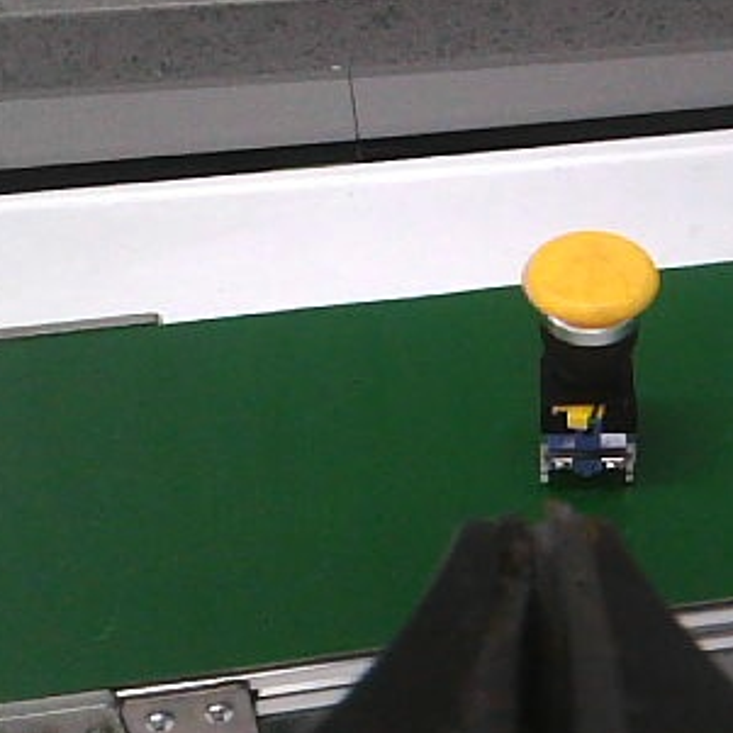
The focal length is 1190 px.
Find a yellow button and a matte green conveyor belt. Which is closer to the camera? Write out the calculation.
Yellow button: at (590, 278), depth ≈ 33.1 cm
Matte green conveyor belt: at (178, 500), depth ≈ 37.2 cm
Compare the depths: 33.1 < 37.2
Closer: yellow button
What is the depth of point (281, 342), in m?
0.426
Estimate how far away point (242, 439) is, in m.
0.390
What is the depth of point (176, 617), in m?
0.338
